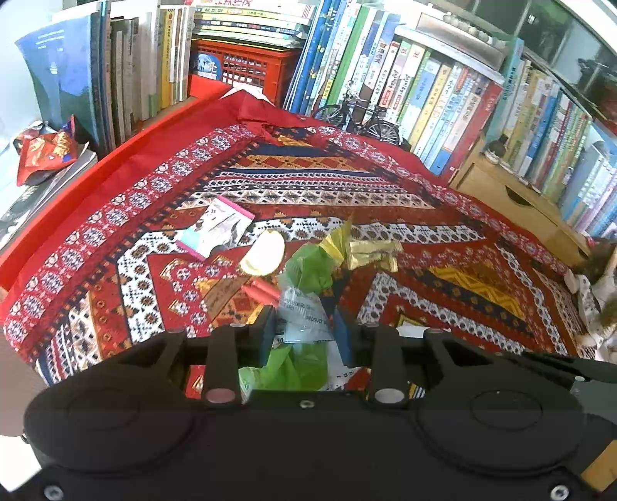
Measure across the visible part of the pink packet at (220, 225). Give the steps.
Real size ≈ 8.0 cm
Opposite edges: (191, 254), (240, 207)
Size in the image = √((240 − 191)² + (254 − 207)²) = 68 px
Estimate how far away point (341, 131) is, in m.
0.50
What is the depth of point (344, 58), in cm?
43.8
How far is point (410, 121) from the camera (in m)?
0.50
